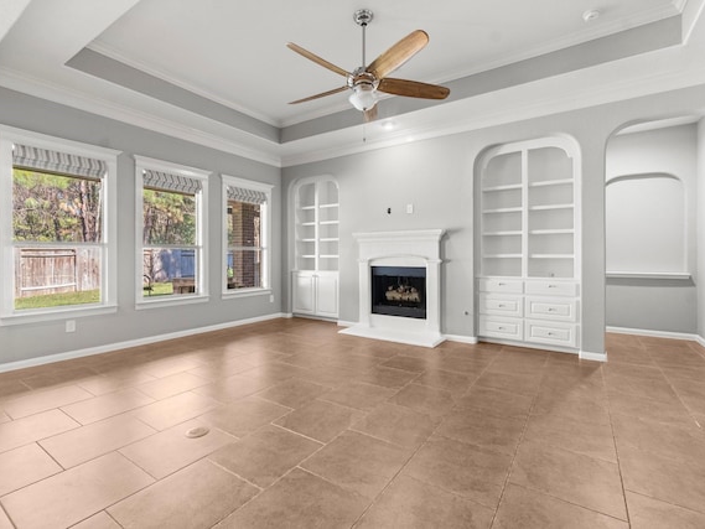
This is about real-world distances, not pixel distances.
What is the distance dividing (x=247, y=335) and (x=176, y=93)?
332cm

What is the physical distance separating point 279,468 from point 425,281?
12.0 feet

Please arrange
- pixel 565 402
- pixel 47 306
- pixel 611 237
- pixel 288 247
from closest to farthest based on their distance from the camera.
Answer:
pixel 565 402
pixel 47 306
pixel 611 237
pixel 288 247

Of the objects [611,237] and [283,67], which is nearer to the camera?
[283,67]

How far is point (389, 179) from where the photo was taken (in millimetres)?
5592

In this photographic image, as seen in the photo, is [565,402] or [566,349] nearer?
[565,402]

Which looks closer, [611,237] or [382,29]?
[382,29]

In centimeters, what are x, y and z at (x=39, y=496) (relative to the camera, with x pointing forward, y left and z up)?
(181, 152, -113)

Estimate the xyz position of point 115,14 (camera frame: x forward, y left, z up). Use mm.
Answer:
(2897, 1844, 1955)

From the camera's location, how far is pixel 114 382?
343 cm

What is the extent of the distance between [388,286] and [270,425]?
3445mm

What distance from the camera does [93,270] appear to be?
452 cm

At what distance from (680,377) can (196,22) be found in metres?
5.69

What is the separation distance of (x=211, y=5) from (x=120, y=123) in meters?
2.23

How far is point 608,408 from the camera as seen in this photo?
279cm

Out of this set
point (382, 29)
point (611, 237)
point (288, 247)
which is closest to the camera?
point (382, 29)

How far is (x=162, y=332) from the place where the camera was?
5079 millimetres

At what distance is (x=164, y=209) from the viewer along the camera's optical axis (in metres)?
5.21

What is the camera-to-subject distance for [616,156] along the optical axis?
5.19 meters

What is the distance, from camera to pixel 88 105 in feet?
14.1

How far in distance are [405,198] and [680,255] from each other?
3878 millimetres

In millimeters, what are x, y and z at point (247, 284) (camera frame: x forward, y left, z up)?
(6529, 1863, -353)

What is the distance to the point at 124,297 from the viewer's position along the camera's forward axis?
4.67 metres
